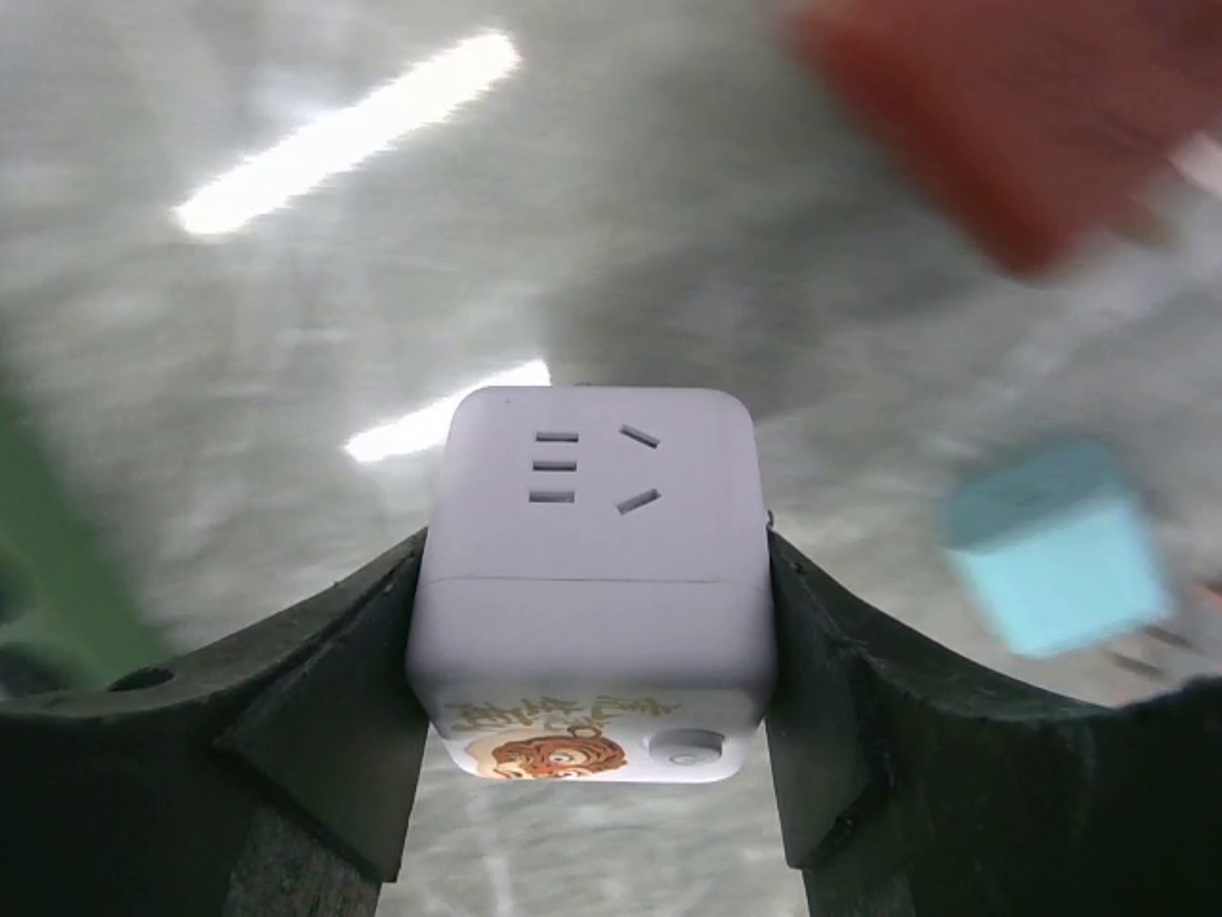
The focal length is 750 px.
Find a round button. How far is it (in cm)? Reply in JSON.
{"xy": [680, 746], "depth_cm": 12.0}
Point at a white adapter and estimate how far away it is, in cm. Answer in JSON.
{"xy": [592, 640], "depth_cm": 11.0}
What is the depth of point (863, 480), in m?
0.202
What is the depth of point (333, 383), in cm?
20.2
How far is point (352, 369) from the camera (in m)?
0.199
